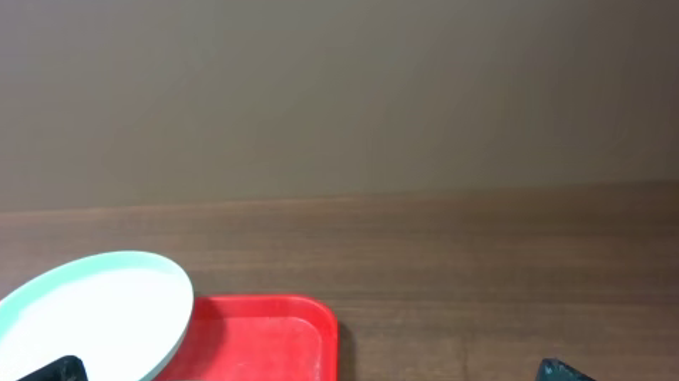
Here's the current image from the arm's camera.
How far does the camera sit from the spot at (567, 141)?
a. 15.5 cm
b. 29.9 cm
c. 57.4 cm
c
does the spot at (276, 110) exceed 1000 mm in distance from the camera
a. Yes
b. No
b
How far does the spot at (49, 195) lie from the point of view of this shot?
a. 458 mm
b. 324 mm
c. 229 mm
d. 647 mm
d
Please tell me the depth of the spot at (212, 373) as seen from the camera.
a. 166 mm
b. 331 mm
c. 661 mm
b
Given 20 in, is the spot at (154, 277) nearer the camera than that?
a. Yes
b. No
a
